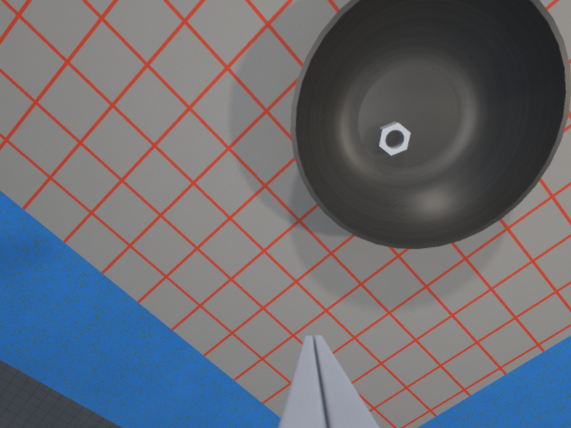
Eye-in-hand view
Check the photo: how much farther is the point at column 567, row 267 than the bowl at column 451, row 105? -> roughly 4 centimeters
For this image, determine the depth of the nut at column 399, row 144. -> roughly 24 centimeters
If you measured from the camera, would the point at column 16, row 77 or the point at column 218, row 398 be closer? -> the point at column 16, row 77
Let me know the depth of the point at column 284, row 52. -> roughly 23 centimeters
